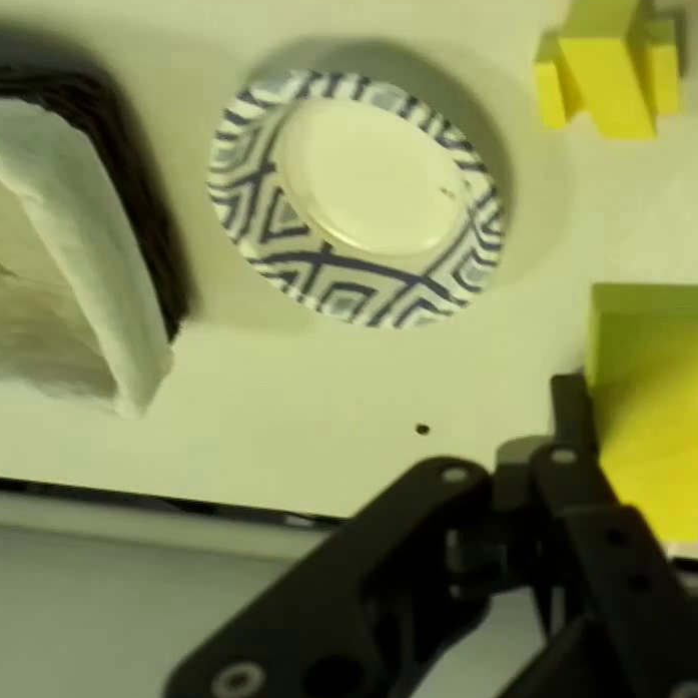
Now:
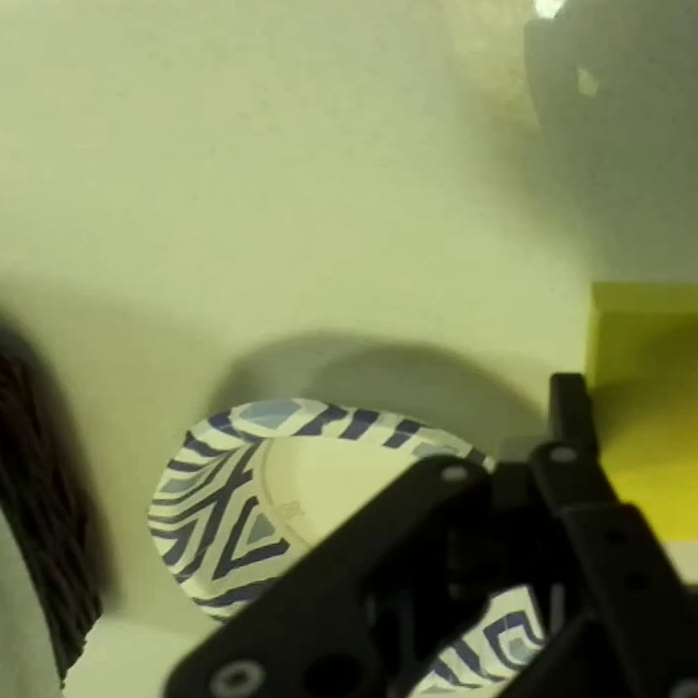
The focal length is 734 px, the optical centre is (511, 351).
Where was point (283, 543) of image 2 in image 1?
[306, 227]
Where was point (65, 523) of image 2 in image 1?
[153, 221]
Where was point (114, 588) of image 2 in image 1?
[194, 292]
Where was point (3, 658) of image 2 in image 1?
[128, 295]
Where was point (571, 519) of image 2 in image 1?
on the gripper
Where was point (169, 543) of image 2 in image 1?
[225, 209]
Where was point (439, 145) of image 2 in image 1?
out of view
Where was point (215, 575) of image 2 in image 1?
[260, 241]
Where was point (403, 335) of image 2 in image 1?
[364, 31]
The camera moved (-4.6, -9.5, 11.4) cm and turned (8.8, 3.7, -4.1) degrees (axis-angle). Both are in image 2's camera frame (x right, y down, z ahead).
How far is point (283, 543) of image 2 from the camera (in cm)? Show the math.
Match in image 1: (306, 227)
Lens distortion: small
Corrected for the turn = (306, 227) rotated by (-8.8, -3.7, 4.1) degrees = (263, 323)
Parallax in y = 323 - 543 = -220 px
Pixels from centre = 323 - 351 = -28 px
Depth = (focal length * move down - pixels from centre * move ahead) / parallax = (734 * (-9.5) - (-28) * 11.4) / (-220) = (-6973 - (-319.2)) / (-220) = -6653.8 / (-220) = 30.2 cm
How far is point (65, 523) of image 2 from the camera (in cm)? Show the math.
Match in image 1: (153, 221)
Lens distortion: small
Corrected for the turn = (153, 221) rotated by (-8.8, -3.7, 4.1) degrees = (106, 305)
Parallax in y = 305 - 523 = -218 px
Pixels from centre = 305 - 351 = -46 px
Depth = (focal length * move down - pixels from centre * move ahead) / parallax = (734 * (-9.5) - (-46) * 11.4) / (-218) = (-6973 - (-524.4)) / (-218) = -6448.6 / (-218) = 29.6 cm
